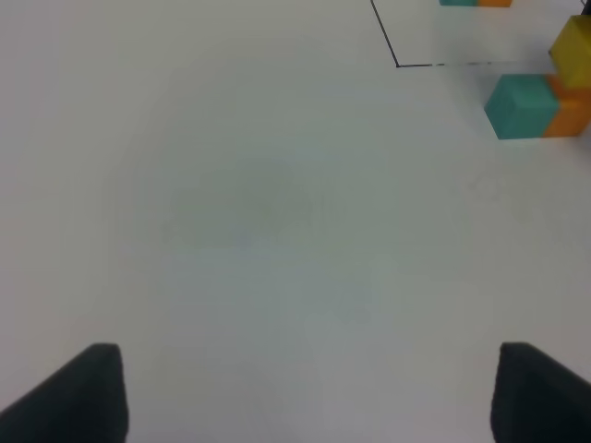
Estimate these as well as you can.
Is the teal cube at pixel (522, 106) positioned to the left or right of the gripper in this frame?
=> Right.
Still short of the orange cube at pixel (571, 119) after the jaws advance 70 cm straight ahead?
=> No.
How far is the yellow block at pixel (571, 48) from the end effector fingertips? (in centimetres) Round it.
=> 42 cm.
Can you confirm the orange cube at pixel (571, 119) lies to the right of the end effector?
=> Yes.
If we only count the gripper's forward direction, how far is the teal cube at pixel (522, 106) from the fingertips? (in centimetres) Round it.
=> 37 cm.
